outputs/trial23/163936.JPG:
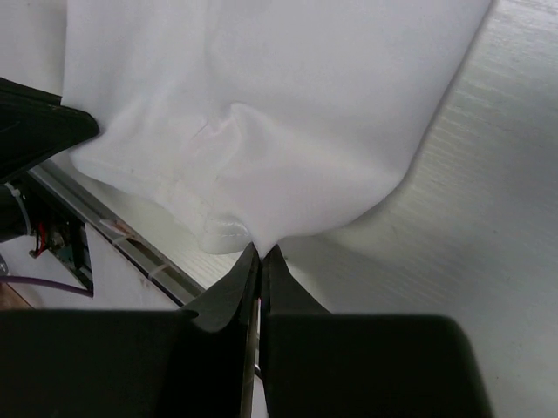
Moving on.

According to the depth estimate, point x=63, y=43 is 0.251 metres from the camera.
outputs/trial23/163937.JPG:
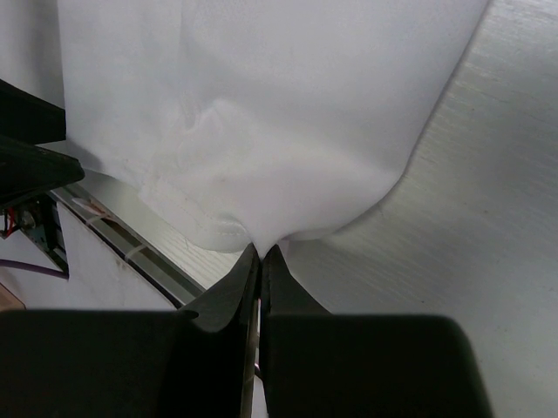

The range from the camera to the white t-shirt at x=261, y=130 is 0.145 metres.
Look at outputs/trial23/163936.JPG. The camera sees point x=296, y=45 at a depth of 0.129 metres.
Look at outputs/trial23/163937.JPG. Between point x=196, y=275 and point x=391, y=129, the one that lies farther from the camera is point x=196, y=275.
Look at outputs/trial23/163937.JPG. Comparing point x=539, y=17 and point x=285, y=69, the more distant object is point x=285, y=69.
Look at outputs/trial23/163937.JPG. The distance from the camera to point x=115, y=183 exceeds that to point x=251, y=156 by 0.092 metres.
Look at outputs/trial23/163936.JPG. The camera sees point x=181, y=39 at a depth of 0.161 metres.
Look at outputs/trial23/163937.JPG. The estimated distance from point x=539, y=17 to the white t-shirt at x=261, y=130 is 0.096 metres.
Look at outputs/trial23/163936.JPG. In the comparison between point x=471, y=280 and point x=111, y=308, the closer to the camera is point x=471, y=280.
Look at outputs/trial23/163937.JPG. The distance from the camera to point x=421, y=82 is 0.107 metres.
